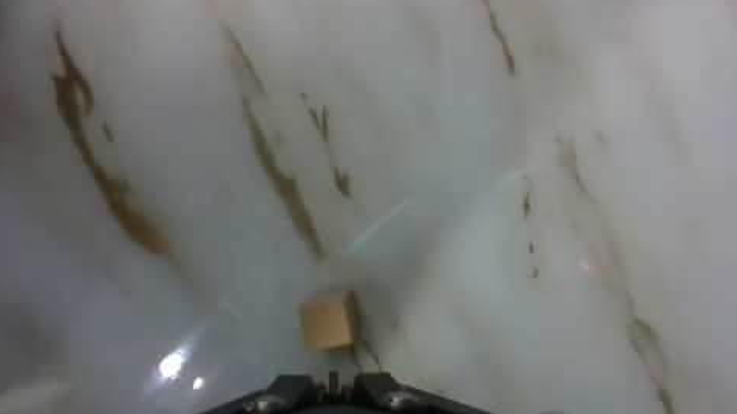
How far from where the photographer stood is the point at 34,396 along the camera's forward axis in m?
0.33

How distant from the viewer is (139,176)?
1.015 ft

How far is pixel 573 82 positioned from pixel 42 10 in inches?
9.19

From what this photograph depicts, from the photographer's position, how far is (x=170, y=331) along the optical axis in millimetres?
313

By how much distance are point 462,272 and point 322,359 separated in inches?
2.83

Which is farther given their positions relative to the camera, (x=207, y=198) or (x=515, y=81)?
(x=207, y=198)

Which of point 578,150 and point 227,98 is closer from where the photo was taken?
point 578,150

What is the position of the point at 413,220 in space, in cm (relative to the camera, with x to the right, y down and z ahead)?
(1.9, 0.5, 29.3)

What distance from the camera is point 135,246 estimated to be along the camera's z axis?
312 mm

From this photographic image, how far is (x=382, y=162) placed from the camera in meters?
0.29

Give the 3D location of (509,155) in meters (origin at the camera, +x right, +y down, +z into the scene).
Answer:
(0.057, -0.021, 0.284)

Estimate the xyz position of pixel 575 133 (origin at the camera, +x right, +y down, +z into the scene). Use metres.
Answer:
(0.082, -0.029, 0.279)

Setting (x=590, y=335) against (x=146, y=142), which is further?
(x=146, y=142)

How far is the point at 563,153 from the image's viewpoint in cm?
28.1

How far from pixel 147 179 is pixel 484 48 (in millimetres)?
157

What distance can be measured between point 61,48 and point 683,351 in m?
0.29

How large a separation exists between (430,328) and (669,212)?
105 mm

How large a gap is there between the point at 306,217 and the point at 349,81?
0.199 ft

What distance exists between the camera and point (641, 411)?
0.28m

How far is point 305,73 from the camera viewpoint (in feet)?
0.96

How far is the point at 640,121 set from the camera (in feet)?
0.90
